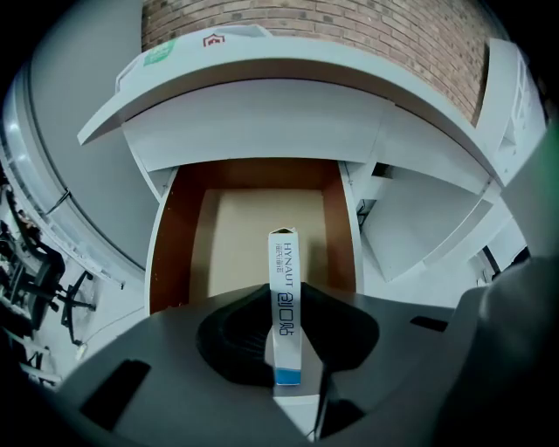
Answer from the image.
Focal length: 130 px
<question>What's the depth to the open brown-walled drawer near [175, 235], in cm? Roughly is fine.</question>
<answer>21 cm</answer>
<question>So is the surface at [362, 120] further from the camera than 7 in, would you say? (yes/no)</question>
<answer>no</answer>
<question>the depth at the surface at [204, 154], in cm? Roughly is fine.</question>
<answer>14 cm</answer>
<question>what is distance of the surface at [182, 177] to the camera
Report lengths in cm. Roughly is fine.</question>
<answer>21 cm</answer>
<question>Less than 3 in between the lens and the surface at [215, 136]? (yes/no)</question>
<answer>no</answer>
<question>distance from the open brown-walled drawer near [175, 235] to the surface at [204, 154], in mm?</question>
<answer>160 mm</answer>
